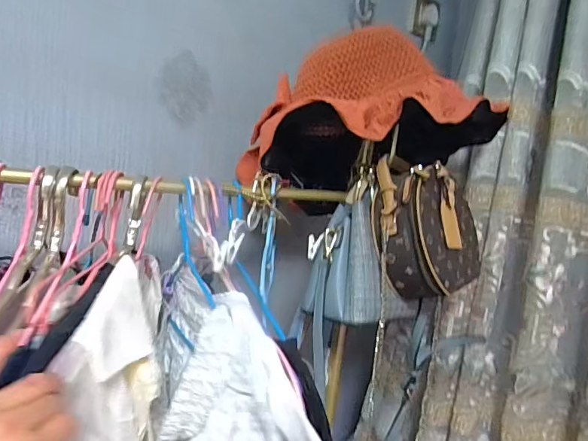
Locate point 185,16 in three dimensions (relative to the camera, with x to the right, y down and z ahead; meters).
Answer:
(-0.174, -0.328, 0.715)

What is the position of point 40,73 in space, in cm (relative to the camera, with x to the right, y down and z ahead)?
(-35.9, -20.8, 63.1)

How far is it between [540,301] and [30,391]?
72.8cm

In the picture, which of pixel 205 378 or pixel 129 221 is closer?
pixel 205 378

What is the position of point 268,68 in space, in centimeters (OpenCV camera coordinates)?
(-4.7, -28.1, 82.6)

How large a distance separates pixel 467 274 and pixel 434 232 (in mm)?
98

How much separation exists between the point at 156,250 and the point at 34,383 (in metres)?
0.45

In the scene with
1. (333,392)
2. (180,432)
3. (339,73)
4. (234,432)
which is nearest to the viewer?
(234,432)

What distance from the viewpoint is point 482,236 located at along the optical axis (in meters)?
0.75

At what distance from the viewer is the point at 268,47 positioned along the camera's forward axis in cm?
81.4

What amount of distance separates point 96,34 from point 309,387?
57.9 centimetres

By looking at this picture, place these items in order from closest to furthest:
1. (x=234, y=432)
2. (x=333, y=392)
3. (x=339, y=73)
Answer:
(x=234, y=432), (x=339, y=73), (x=333, y=392)

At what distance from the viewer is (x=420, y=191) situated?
1.832 ft

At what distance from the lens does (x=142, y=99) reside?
2.327 ft

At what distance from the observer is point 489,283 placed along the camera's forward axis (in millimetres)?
737

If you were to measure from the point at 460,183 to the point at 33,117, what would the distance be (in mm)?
700

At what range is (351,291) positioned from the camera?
55.7 centimetres

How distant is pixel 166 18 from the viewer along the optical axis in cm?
70.0

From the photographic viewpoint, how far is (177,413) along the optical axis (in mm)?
481

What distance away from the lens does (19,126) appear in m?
0.62

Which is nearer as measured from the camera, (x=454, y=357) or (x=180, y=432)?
(x=180, y=432)

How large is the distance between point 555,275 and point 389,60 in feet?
1.46

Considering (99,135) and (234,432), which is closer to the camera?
(234,432)
